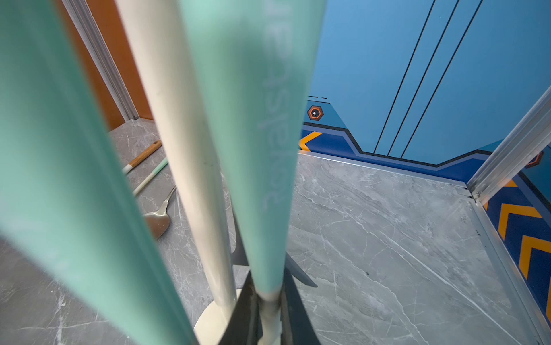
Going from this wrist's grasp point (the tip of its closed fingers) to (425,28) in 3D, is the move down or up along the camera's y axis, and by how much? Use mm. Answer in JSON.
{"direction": "up", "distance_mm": 313}

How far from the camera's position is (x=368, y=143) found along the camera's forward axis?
57.1cm

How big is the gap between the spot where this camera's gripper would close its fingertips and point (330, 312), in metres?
0.29

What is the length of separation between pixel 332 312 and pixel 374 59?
491mm

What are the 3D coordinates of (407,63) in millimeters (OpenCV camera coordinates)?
(309, -218, 430)

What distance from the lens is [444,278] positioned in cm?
34.8

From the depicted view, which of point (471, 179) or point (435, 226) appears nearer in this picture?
point (435, 226)

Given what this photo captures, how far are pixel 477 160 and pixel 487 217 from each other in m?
0.15

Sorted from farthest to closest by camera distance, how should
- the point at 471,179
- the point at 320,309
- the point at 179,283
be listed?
the point at 471,179 > the point at 179,283 > the point at 320,309

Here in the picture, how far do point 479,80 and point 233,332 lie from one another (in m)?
0.62

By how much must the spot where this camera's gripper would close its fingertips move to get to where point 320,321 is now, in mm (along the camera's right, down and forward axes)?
(80, 175, 210)

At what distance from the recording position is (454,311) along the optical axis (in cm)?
31.3

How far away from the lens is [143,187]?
511 mm

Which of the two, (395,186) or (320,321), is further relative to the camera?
(395,186)

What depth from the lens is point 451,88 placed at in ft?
1.42

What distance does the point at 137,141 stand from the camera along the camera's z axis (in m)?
0.67

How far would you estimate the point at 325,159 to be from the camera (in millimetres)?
589

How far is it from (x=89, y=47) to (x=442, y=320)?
111.8cm

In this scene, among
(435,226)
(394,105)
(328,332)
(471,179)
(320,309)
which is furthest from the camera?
(471,179)

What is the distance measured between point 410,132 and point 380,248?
0.31 m

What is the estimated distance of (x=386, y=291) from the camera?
0.33m

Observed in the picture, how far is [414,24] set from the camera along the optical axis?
1.281 feet

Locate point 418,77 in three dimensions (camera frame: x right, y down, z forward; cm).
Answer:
(33.9, -19.4, 43.9)

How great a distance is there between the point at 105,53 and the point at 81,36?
67 millimetres

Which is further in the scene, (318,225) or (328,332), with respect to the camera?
(318,225)

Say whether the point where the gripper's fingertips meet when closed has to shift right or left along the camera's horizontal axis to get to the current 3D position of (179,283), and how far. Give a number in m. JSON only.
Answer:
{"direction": "left", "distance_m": 0.161}

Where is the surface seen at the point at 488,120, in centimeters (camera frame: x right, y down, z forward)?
(50.7, -10.2, 44.6)
